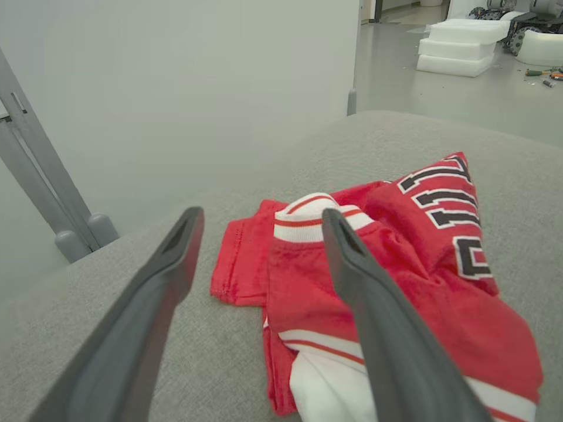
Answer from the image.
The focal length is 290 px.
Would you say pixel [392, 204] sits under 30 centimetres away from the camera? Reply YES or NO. YES
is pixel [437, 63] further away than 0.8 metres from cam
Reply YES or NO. YES
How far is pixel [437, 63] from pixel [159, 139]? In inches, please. around 77.4 inches
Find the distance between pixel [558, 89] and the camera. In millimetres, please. around 1658 millimetres
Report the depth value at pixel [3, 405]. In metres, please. around 0.179 metres
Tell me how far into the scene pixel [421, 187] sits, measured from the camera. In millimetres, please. around 192 millimetres
